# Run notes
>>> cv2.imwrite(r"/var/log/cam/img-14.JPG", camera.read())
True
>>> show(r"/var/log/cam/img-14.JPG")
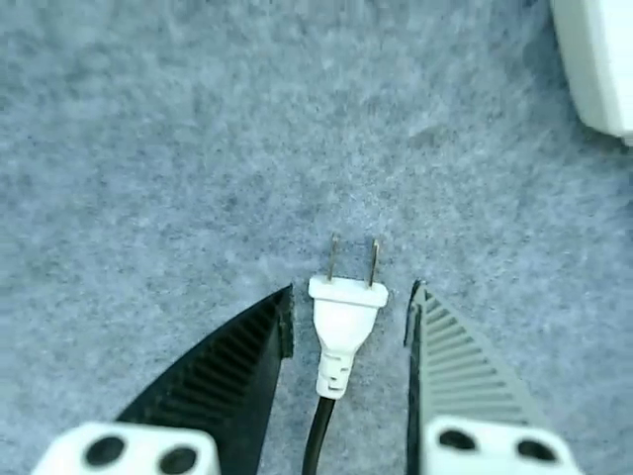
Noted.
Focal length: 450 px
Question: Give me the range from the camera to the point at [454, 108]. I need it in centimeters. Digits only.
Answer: 12.4

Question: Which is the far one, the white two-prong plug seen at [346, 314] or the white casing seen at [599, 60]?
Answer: white two-prong plug

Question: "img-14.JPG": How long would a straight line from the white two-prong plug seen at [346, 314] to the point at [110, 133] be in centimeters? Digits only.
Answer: 8.7

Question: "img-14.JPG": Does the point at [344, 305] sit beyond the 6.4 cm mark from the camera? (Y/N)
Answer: Y.

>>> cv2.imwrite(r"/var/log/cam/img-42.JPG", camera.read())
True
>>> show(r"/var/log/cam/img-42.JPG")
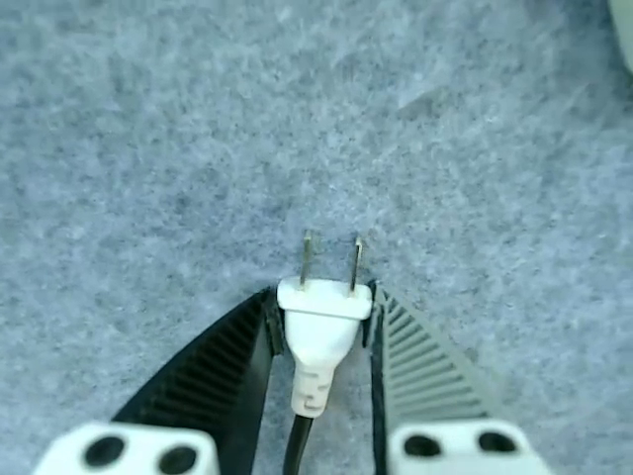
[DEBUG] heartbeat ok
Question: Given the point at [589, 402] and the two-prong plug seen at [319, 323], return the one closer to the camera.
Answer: two-prong plug seen at [319, 323]

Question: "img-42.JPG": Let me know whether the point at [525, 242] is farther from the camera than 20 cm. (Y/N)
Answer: N.

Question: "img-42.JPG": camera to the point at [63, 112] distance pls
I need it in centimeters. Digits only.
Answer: 9.9

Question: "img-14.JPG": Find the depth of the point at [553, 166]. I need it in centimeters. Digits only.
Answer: 12.9

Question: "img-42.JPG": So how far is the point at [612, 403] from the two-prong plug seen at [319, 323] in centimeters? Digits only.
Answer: 9.7

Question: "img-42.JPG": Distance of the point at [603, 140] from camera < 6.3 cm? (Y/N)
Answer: N.

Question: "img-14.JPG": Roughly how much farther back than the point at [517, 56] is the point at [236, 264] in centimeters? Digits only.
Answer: 2.2

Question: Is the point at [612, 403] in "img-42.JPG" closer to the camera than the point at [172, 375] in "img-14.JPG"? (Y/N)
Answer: N.

